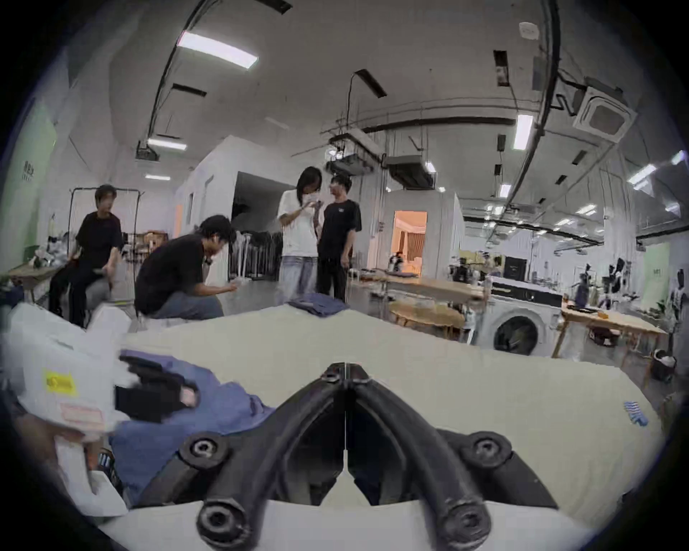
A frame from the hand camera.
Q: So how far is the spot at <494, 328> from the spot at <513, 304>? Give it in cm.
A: approx. 21.9 cm
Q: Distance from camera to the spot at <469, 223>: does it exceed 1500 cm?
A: no
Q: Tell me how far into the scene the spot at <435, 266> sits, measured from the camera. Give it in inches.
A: approx. 235.9 in
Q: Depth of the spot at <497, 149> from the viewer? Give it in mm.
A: approx. 5089 mm
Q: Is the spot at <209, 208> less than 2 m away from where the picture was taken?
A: no
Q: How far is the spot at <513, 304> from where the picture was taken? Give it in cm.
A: approx. 105.6 cm
